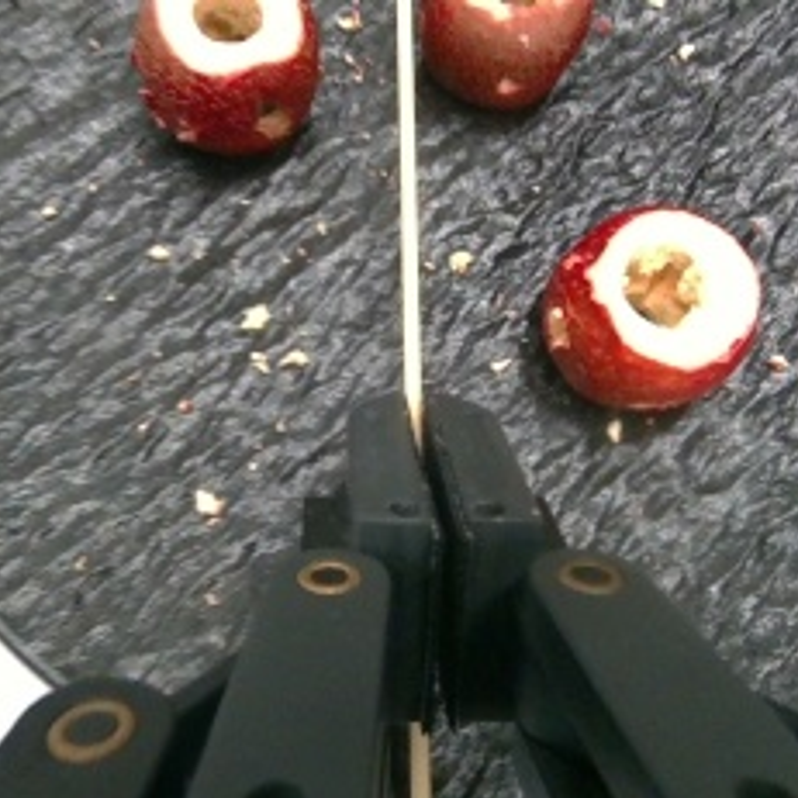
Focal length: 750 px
[request] How wide is the red cored fruit chunk @ 651,302 from the gripper's point of view?
[reply] 1.2 in
[request] Tell me the distance from the viewpoint to the red cored fruit chunk @ 651,302.
[reply] 4.3 in
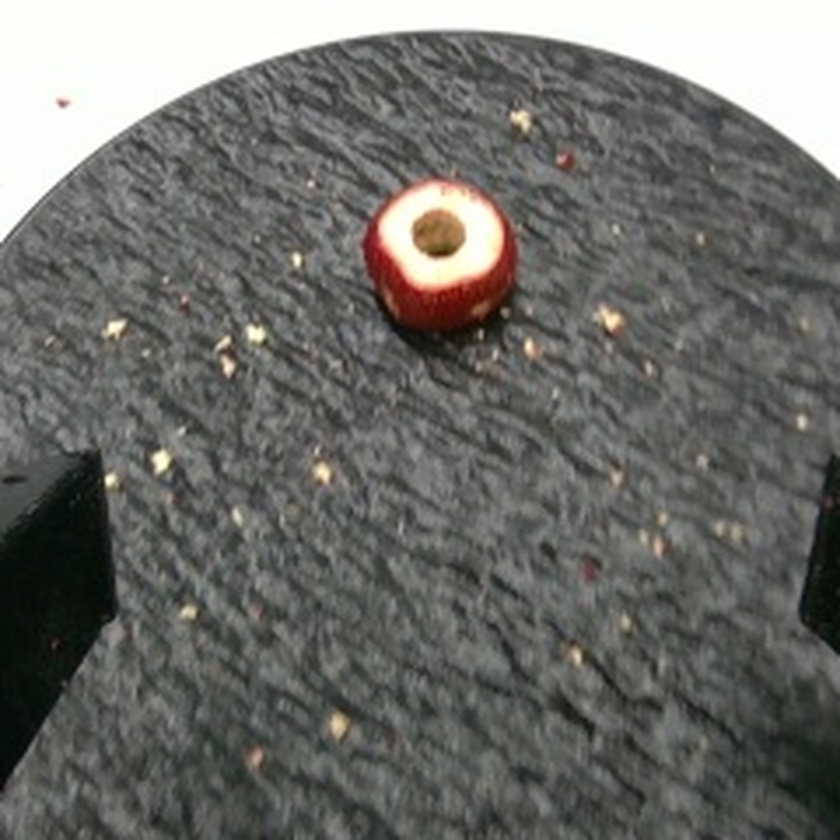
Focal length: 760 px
[request] How wide is the red cored fruit slice @ 435,239 from the gripper's point of view?
[reply] 1.1 in
[request] Tell me the distance from the viewpoint to the red cored fruit slice @ 435,239.
[reply] 6.0 in
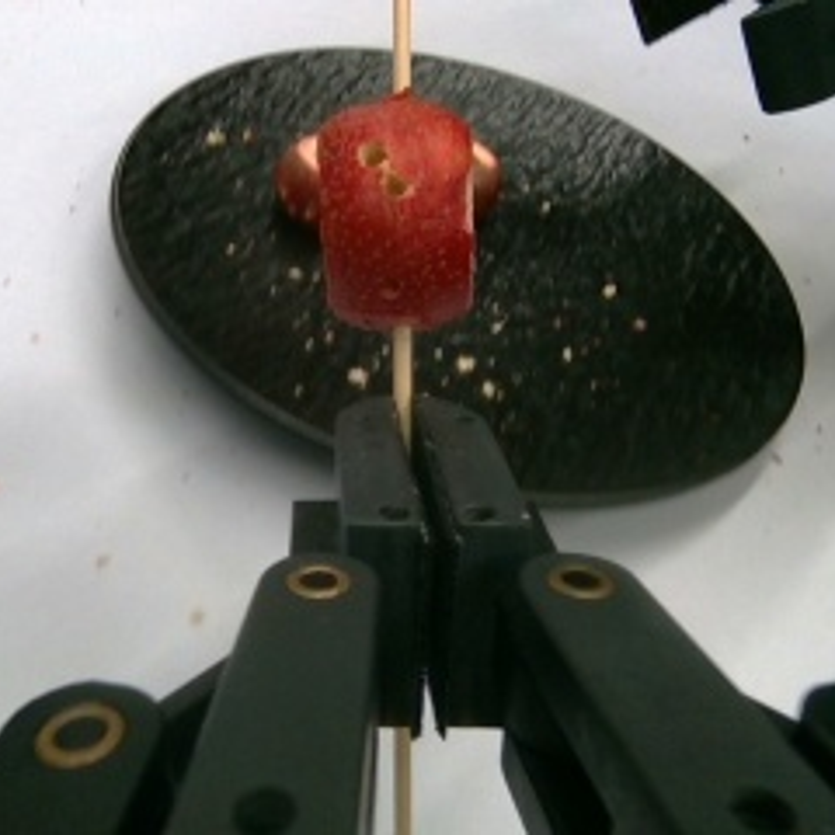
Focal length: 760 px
[request] Tell me the distance from the viewpoint to the red cored fruit chunk @ 394,224.
[reply] 3.1 in
